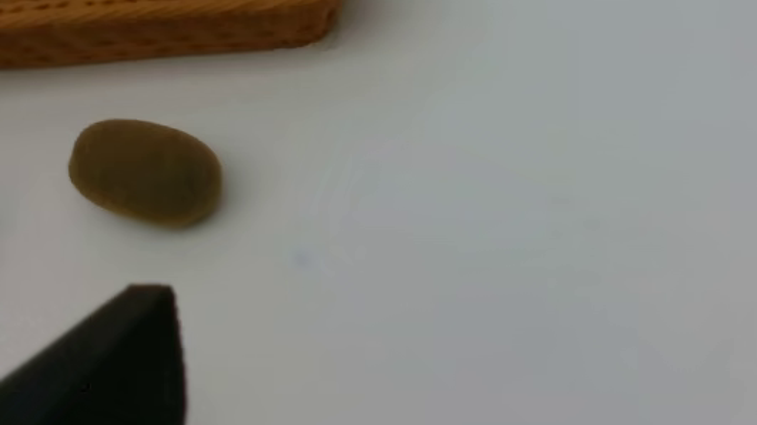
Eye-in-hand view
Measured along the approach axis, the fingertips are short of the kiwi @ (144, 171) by 28.6 cm.
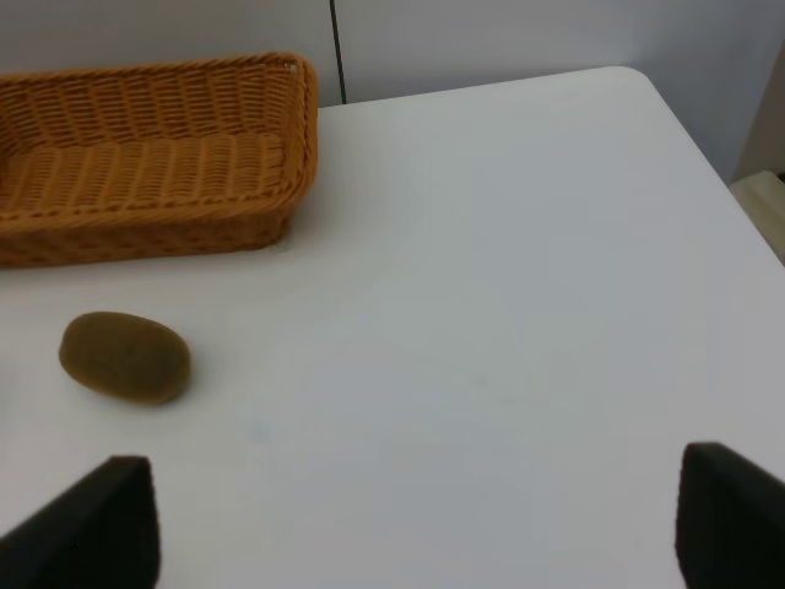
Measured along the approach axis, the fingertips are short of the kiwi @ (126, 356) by 28.7 cm.
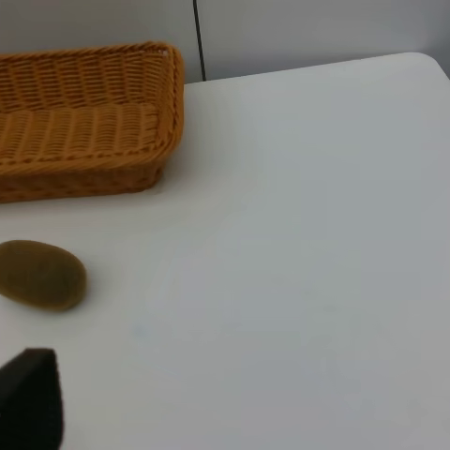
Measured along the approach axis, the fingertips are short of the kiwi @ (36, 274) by 28.6 cm.
